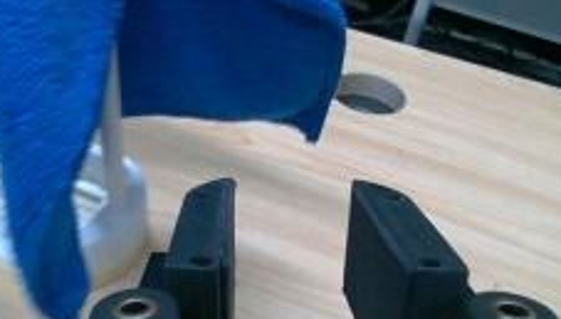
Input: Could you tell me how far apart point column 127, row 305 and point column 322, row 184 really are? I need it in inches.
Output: 9 inches
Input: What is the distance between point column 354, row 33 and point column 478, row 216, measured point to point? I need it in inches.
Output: 8 inches
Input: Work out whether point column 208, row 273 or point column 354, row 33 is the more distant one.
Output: point column 354, row 33
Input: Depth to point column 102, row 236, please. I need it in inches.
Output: 8 inches
